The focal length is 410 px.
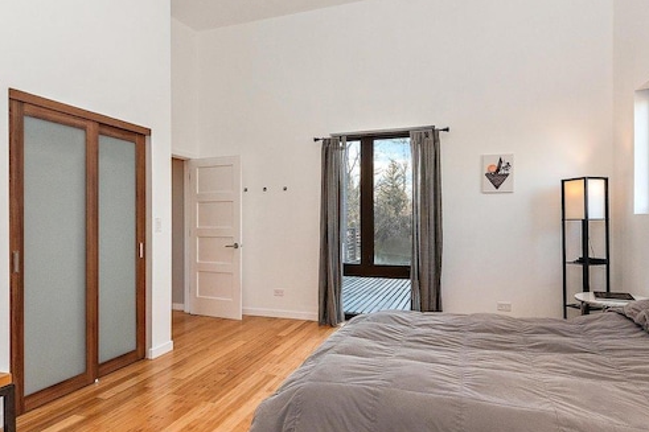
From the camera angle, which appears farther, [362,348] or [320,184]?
[320,184]

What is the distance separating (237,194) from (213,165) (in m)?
0.55

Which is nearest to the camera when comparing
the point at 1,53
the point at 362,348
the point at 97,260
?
the point at 362,348

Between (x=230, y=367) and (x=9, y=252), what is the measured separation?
1.77 metres

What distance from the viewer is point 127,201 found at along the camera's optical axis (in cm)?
362

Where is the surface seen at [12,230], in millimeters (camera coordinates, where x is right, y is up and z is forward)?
(-1943, -94, 2647)

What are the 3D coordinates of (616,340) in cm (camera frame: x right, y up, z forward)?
(136, -58, 188)

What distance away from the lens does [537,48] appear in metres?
4.32

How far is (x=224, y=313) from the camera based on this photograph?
5.26 meters

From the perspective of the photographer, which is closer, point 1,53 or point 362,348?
point 362,348

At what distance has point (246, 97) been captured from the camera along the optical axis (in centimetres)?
547

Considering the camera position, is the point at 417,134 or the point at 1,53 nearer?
the point at 1,53

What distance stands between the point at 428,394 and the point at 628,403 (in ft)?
1.98

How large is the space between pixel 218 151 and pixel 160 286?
2262 millimetres

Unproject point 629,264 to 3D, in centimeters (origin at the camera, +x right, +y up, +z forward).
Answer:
(285, -46, 376)

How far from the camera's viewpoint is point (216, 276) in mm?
5352

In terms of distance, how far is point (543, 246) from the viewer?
426cm

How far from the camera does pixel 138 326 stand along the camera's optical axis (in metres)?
3.70

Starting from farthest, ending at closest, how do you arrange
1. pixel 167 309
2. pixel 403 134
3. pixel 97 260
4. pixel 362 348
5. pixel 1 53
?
pixel 403 134
pixel 167 309
pixel 97 260
pixel 1 53
pixel 362 348

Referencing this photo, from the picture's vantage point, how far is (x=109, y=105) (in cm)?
338

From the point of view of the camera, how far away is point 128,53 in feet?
11.8

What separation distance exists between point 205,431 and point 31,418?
1.16 meters

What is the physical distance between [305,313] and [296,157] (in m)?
1.95
